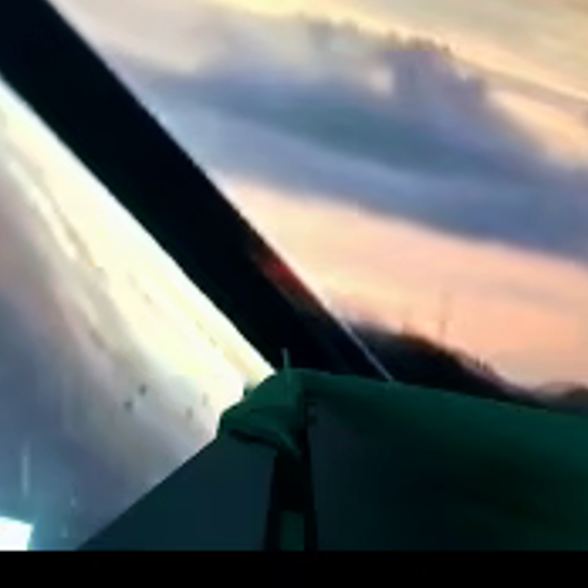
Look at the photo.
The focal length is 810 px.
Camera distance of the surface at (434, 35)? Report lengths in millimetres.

344

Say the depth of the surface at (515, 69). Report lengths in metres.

0.352

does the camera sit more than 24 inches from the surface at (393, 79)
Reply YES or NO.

NO

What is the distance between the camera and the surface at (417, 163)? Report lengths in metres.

0.339

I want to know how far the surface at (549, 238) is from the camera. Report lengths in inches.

13.9

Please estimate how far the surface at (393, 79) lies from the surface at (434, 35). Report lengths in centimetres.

2.8

